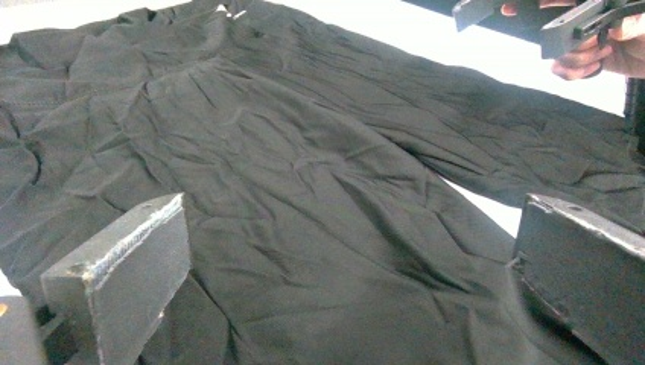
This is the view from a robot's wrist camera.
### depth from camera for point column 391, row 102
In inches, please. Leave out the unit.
11.1

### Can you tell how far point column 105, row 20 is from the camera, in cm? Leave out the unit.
31.9

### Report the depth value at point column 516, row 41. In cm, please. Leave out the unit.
45.8

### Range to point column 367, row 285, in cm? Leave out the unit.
16.0

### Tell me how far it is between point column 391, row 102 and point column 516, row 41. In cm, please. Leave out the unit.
30.5

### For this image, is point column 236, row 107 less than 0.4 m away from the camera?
yep

